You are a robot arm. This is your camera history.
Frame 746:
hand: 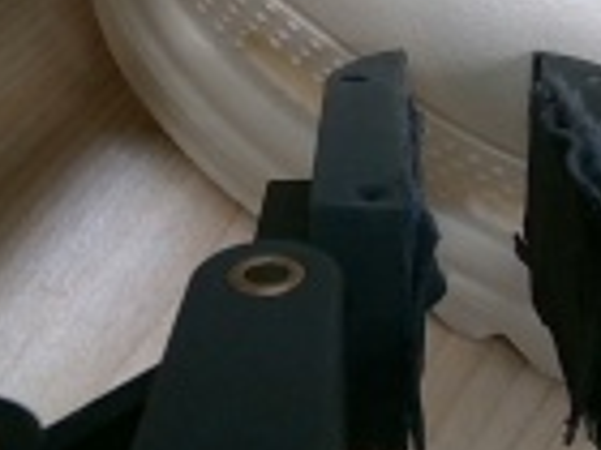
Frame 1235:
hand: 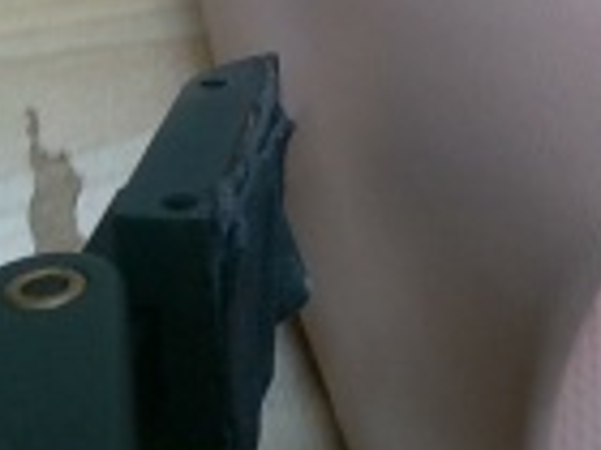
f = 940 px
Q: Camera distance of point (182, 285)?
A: 75 mm.
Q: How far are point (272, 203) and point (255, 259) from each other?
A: 8 mm.
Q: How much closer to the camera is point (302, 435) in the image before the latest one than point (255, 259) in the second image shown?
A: 27 mm.
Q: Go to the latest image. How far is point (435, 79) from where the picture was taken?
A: 81 mm.
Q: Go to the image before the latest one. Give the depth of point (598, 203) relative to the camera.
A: 75 mm.
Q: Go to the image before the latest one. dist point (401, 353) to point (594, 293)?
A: 17 mm.
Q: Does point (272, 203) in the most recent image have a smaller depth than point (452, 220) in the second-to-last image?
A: Yes.
